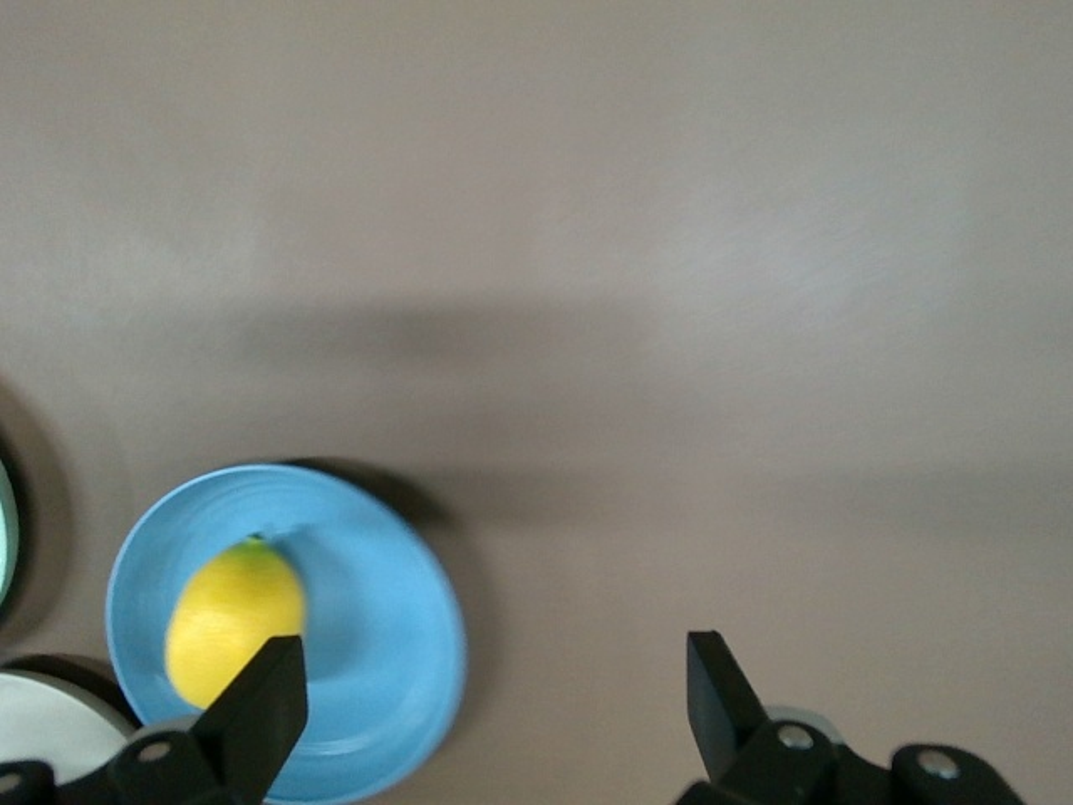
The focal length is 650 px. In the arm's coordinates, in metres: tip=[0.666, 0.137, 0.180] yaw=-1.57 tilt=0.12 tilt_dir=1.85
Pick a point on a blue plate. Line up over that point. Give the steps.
Blue plate: at (386, 638)
Where the gripper would land: (556, 467)
Offset right in the image ≈ -0.094 m
Offset up in the image ≈ -0.097 m
Image right, in the arm's axes = (cos(yaw), sin(yaw)) = (cos(-1.57), sin(-1.57)) = (0.001, -1.000)
Image up, in the arm's axes = (-sin(yaw), cos(yaw)) = (1.000, 0.001)
Move = offset right × image right + offset up × image up = -0.094 × (0.001, -1.000) + (-0.097) × (1.000, 0.001) = (-0.097, 0.094) m
Target = tip + move = (0.666, 0.137) + (-0.097, 0.094) = (0.569, 0.231) m
Length of the move = √((-0.097)² + 0.094²) = 0.135 m
Lined up to begin with (within 0.02 m)? 0.135 ≥ 0.02, so no
